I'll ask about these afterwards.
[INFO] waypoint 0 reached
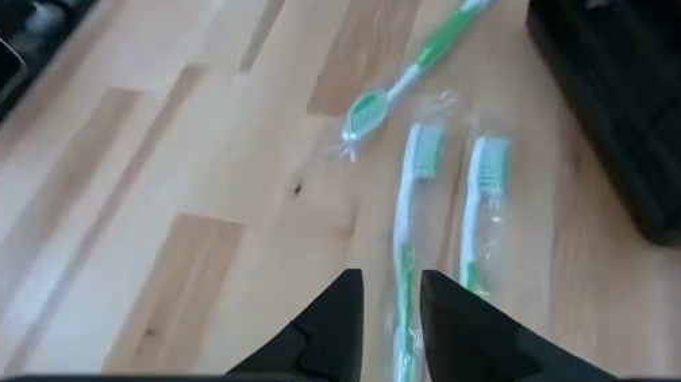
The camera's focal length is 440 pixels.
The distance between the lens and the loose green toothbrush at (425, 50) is 26 centimeters.
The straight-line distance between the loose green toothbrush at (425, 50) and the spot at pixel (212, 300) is 18 centimeters.
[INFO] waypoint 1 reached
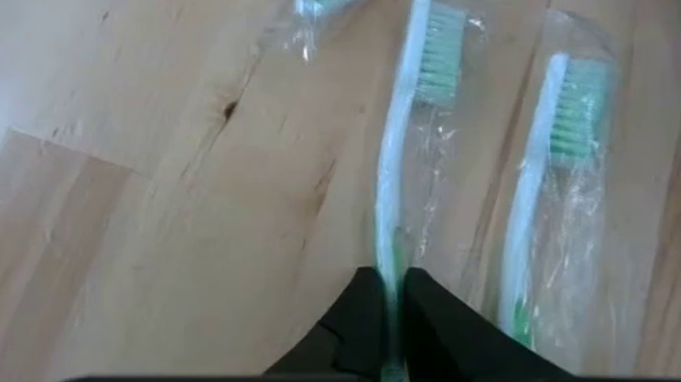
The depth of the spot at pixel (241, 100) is 12 centimeters.
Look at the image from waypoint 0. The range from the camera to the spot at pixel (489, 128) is 23 centimeters.
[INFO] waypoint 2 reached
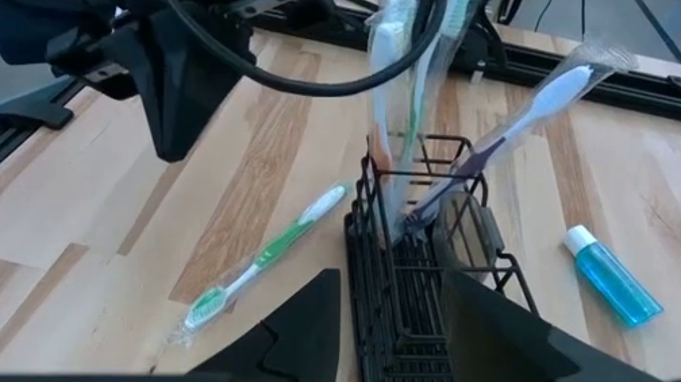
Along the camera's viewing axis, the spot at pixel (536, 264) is 37 centimeters out.
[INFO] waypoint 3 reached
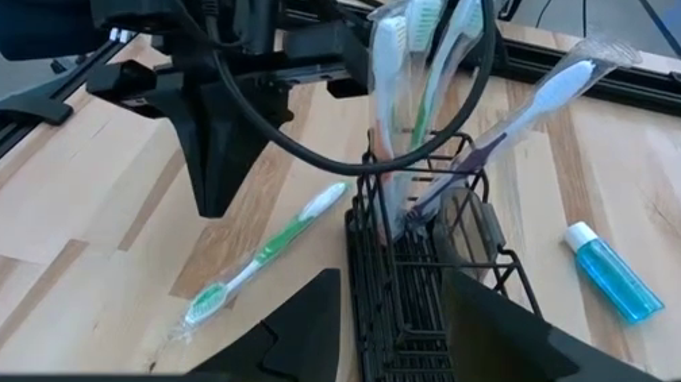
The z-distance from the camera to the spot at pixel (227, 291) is 31 centimeters.
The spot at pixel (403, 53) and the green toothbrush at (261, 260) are 18 centimeters apart.
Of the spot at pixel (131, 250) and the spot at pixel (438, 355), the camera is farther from the spot at pixel (131, 250).
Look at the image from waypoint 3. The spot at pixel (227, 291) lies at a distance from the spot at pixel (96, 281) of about 9 centimeters.
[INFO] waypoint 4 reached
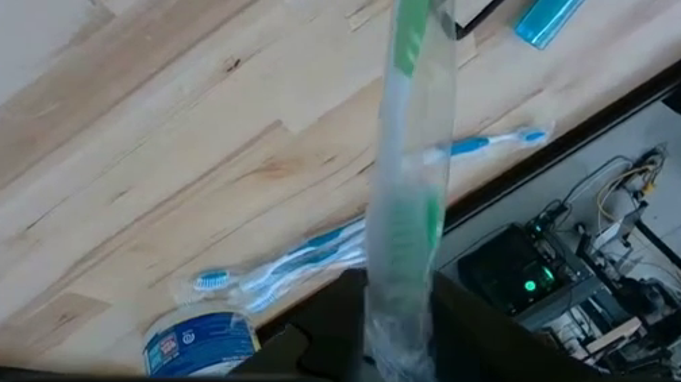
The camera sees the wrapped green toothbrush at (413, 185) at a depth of 10 centimeters.
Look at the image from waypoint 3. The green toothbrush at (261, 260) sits 33 centimeters from the camera.
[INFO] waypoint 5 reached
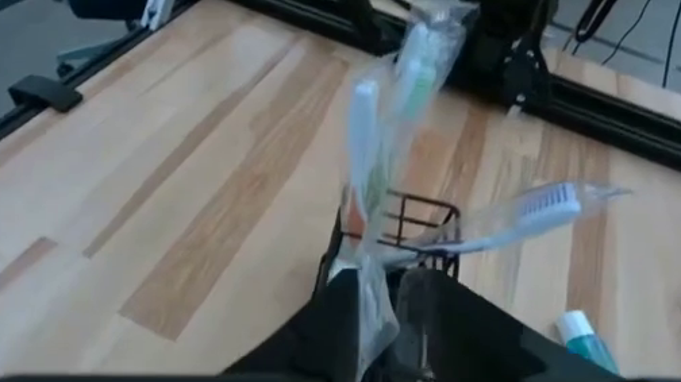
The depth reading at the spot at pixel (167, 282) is 32 centimeters.
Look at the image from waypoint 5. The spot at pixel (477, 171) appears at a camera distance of 45 centimeters.
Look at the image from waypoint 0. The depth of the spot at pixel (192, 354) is 18 centimeters.
